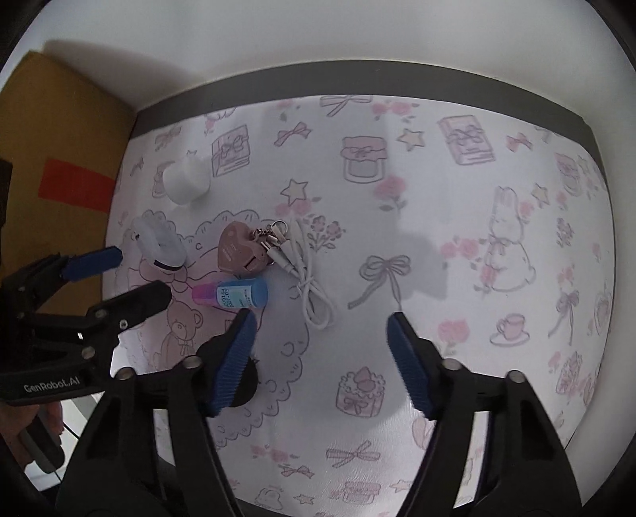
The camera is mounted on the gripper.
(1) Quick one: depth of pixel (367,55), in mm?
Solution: 163
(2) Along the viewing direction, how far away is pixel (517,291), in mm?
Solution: 125
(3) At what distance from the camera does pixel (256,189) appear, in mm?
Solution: 174
